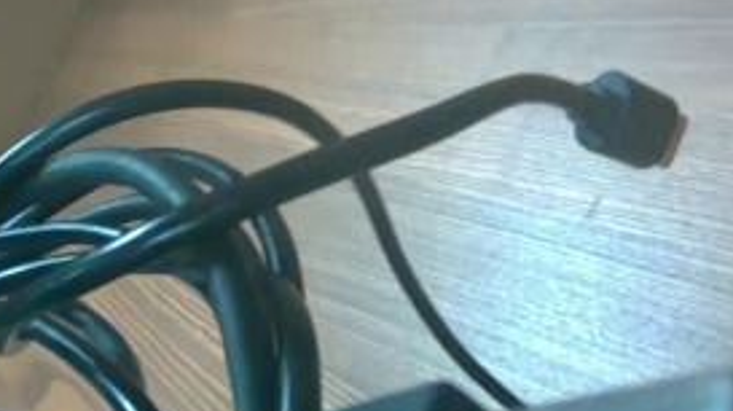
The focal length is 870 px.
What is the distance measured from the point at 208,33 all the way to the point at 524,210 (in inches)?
15.90

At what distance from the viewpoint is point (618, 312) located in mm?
395

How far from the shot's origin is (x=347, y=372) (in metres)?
0.480

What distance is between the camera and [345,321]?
49.8 cm

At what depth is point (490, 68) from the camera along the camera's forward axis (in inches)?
20.22

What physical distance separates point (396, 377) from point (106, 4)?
649mm

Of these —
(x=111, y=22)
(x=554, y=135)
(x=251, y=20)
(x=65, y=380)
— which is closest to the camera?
(x=554, y=135)

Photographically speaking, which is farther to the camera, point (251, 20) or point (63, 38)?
point (63, 38)

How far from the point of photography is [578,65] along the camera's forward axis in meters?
0.472

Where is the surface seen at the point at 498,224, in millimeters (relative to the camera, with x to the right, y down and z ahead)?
(66, 10, 459)

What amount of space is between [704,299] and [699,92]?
0.102m

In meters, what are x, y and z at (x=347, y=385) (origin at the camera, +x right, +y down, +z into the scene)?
(-0.011, 0.099, 0.476)

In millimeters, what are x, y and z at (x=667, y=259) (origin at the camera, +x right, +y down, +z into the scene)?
(127, 24, 392)

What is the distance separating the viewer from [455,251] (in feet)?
1.541

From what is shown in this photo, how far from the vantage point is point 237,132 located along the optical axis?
0.659 meters

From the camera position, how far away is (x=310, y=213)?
22.00 inches

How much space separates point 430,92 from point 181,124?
26.6cm

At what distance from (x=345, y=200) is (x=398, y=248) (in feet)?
0.211

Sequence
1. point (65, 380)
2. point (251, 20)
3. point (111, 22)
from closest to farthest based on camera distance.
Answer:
point (65, 380) → point (251, 20) → point (111, 22)

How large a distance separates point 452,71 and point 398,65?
0.046 metres

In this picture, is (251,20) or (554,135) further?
(251,20)

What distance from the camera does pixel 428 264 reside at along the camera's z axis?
18.80 inches
